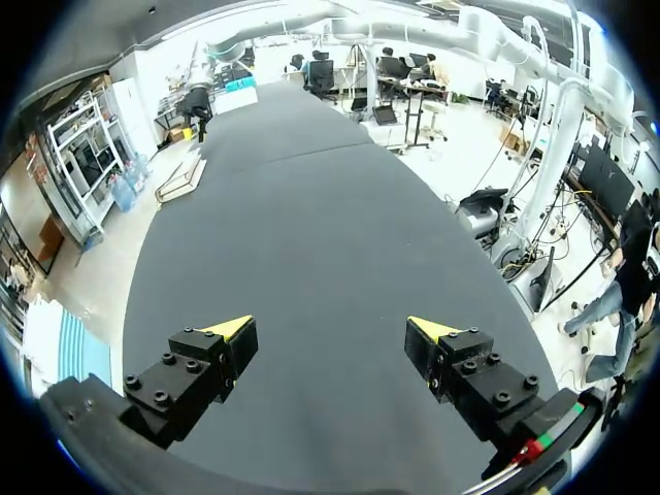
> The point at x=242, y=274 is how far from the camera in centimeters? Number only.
33.3
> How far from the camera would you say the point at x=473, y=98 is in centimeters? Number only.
414.2
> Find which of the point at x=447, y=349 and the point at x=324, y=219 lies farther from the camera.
point at x=324, y=219
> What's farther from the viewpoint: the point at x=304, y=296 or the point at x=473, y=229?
point at x=473, y=229
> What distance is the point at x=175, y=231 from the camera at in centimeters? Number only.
41.8
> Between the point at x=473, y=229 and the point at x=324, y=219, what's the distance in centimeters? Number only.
96.5
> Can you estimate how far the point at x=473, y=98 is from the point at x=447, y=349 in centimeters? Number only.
715.6
